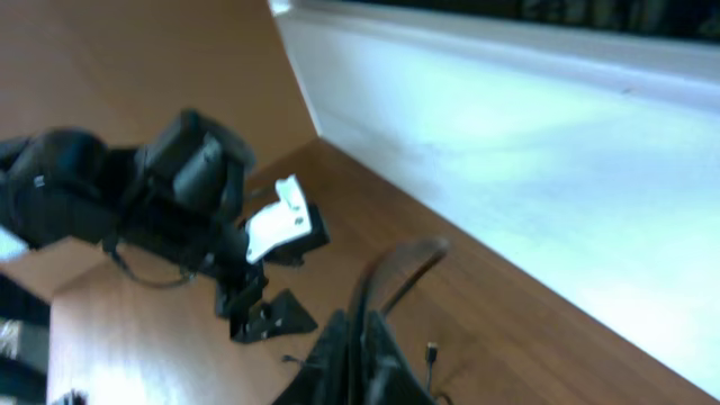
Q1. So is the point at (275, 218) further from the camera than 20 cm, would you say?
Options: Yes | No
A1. Yes

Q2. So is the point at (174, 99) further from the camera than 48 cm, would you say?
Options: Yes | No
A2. Yes

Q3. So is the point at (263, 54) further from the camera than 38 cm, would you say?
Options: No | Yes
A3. Yes

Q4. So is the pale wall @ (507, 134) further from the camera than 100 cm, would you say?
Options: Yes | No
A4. No

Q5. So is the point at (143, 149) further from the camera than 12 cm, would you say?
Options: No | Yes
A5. Yes

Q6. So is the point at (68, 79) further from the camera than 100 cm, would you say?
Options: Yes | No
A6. No

